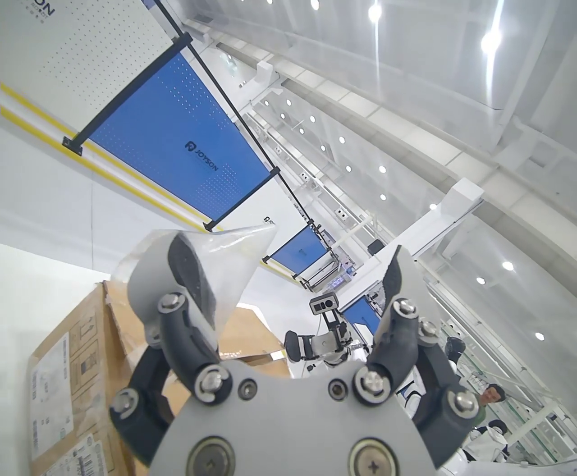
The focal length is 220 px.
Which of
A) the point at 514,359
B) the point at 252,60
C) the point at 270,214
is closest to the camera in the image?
the point at 270,214

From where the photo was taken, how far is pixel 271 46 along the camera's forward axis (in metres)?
8.629

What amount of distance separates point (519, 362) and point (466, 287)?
2.951m

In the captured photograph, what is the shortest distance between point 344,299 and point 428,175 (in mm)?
5331

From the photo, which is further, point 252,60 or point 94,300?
point 252,60

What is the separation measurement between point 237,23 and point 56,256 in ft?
40.804

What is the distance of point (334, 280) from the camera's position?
21.058ft

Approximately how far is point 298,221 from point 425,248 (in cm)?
511.0

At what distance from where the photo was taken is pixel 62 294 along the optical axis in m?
0.325

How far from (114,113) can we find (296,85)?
10377mm

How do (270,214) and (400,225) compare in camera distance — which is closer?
(270,214)

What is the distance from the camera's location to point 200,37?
26.597ft

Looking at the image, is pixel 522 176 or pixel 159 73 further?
pixel 522 176

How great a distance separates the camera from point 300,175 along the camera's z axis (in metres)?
9.145

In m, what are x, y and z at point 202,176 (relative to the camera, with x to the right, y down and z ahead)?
(-0.932, -0.634, 2.179)

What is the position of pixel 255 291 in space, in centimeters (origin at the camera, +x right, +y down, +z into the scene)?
(-49.0, 69.7, 279.8)

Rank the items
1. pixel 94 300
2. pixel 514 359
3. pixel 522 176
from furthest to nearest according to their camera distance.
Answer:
pixel 514 359 > pixel 522 176 > pixel 94 300

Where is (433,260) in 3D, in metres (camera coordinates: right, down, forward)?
(5.553, 0.895, 8.436)

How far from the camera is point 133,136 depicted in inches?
65.26

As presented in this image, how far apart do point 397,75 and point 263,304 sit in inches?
304.50

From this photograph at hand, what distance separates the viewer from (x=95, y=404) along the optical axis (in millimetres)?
164

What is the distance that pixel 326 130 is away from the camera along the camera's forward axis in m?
9.341

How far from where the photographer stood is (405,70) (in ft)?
19.890
